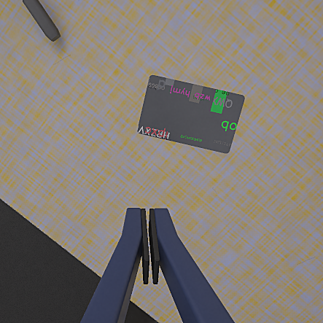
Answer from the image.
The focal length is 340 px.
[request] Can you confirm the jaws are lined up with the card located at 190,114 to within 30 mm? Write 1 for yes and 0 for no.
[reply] 0
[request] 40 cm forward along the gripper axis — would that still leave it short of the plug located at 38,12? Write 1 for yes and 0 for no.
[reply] 0
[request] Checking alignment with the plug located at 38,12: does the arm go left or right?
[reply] left
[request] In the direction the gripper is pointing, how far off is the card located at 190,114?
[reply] 169 mm
